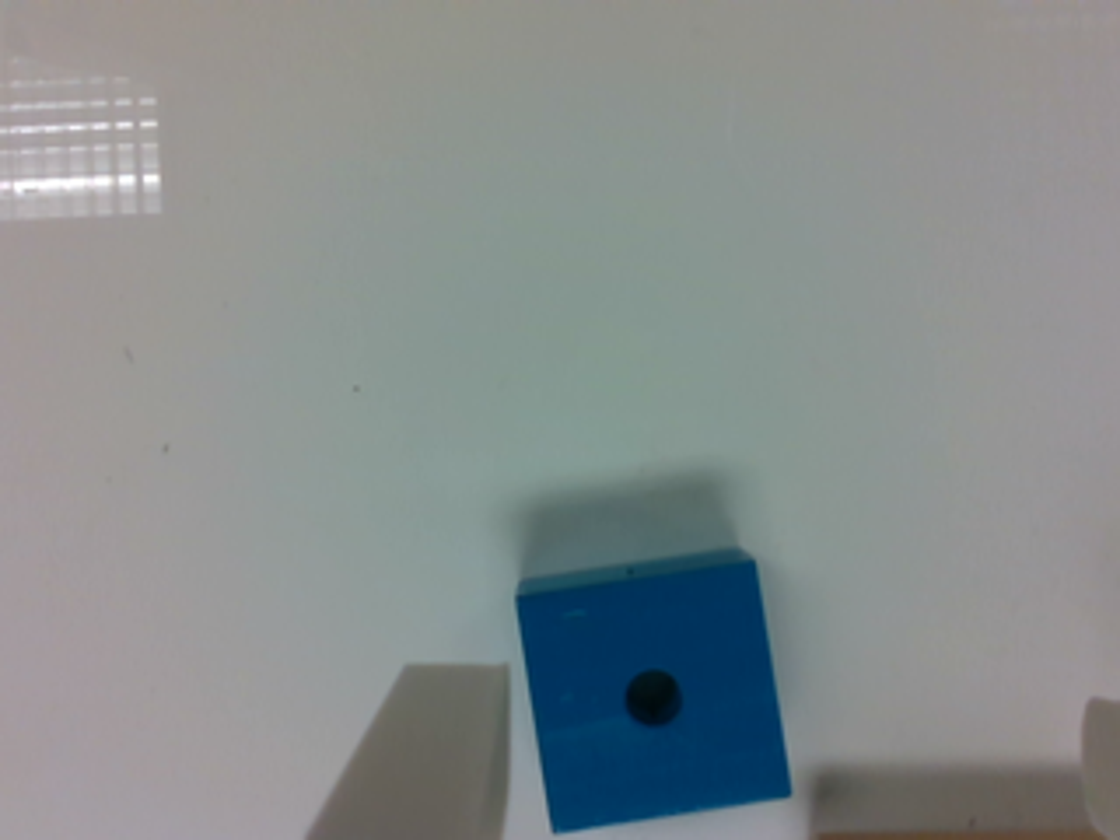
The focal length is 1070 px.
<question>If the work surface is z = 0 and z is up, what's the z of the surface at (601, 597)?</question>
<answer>Its height is 1.1 inches.</answer>
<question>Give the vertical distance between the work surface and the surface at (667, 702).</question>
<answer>Its height is 0.7 inches.</answer>
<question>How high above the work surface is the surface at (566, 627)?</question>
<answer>It's 1.1 inches up.</answer>
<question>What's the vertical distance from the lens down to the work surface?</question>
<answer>The camera is at 13.1 inches.</answer>
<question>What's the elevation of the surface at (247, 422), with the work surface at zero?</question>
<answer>It's 0.0 inches up.</answer>
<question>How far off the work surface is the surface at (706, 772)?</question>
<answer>It's 1.1 inches up.</answer>
